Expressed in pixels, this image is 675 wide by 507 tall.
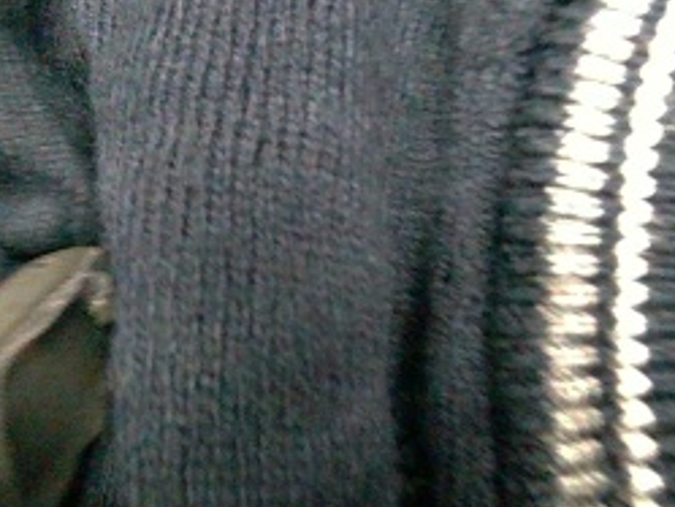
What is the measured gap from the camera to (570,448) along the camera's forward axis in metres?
0.058

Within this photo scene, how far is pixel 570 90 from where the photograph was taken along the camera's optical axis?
6.0 centimetres

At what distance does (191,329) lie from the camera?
5.7cm

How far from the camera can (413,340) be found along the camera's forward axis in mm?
66

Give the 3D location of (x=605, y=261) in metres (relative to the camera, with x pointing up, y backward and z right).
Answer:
(-0.001, -0.059, 0.027)

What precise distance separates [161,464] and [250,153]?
0.103 ft

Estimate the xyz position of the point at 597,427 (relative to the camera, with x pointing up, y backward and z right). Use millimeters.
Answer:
(-17, -58, 26)

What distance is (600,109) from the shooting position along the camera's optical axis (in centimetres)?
6.1

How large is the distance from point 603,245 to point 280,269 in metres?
0.033

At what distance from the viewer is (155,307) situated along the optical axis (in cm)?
5.8

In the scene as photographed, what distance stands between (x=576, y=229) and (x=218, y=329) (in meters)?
0.037

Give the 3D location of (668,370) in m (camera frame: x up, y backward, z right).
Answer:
(-0.011, -0.058, 0.033)

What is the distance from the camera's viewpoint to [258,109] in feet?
0.191

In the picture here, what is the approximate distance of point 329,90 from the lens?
0.060 metres

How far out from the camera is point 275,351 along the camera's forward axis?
5.8 cm

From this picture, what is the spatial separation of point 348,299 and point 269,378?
0.037ft

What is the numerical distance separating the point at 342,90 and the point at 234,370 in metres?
0.030

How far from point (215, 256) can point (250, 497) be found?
24mm
